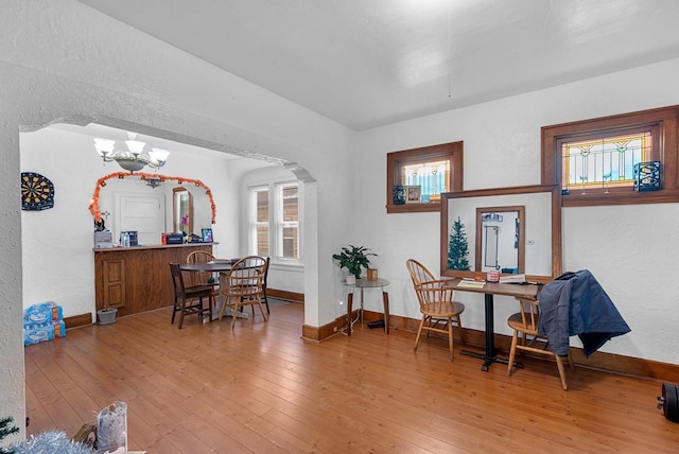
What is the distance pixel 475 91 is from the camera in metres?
3.06

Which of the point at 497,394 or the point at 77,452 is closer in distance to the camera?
the point at 77,452

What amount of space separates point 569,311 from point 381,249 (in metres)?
2.18

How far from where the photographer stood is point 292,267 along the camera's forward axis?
570 cm

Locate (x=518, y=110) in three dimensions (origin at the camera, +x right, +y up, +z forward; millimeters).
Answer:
(1850, 1202, 3184)

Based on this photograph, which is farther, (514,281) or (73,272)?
(73,272)

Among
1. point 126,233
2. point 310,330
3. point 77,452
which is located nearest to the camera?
point 77,452

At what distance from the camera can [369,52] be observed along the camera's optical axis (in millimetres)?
2318

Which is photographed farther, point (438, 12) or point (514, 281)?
point (514, 281)

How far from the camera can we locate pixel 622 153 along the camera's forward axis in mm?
2809

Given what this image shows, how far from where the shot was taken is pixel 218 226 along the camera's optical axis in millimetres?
6074

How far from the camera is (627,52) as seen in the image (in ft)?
7.88

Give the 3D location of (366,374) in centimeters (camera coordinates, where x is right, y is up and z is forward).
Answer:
(25, -135, 281)

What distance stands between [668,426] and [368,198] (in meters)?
3.34

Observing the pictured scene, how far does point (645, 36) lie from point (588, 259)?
1816 millimetres

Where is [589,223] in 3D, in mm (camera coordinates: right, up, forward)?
(2345, 35, 2887)

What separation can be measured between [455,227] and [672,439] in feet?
7.25

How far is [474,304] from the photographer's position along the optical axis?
3490mm

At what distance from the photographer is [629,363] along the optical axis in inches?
108

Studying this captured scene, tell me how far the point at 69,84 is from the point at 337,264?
9.79 ft

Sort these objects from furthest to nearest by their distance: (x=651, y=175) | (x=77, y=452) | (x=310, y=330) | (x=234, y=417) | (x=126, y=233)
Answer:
(x=126, y=233) → (x=310, y=330) → (x=651, y=175) → (x=234, y=417) → (x=77, y=452)

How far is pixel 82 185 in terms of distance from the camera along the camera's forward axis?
430 centimetres

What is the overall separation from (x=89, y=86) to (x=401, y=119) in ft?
10.1
